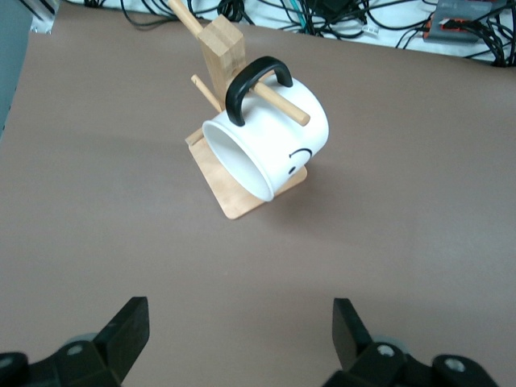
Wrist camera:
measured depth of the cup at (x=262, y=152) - 26cm
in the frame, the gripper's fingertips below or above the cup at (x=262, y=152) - below
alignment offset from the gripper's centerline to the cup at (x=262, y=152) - right 1cm and up 9cm
